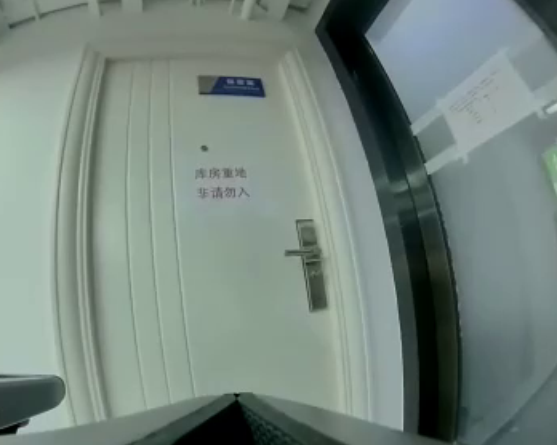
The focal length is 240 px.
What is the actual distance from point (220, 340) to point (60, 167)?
795mm

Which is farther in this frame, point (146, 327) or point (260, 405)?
point (146, 327)

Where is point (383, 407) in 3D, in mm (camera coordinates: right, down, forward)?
(440, 686, 749)

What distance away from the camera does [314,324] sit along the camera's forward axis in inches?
31.69

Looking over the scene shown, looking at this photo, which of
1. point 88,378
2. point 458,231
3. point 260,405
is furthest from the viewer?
point 458,231

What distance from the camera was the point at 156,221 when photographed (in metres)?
0.732

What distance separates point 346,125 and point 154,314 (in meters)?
1.103

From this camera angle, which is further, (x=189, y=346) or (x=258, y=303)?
(x=258, y=303)

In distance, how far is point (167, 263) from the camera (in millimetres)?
702

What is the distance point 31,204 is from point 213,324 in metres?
0.738

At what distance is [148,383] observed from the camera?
1.823 feet

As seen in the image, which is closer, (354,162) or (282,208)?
(282,208)

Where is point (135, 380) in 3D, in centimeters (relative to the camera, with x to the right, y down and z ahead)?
(-42.7, 46.5, 54.5)

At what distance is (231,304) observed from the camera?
0.728m

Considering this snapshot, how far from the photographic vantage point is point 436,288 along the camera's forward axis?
87.7 centimetres

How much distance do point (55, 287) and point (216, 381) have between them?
584mm

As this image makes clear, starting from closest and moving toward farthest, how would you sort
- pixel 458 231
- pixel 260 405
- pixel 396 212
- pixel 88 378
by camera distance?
1. pixel 260 405
2. pixel 88 378
3. pixel 458 231
4. pixel 396 212

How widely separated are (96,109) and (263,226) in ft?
2.625

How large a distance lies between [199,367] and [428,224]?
99.8cm

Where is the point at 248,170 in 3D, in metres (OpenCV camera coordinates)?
(-0.106, -0.195, 0.906)

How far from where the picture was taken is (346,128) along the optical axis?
3.624 feet

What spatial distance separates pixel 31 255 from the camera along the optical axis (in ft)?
1.688

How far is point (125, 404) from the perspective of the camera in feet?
1.657
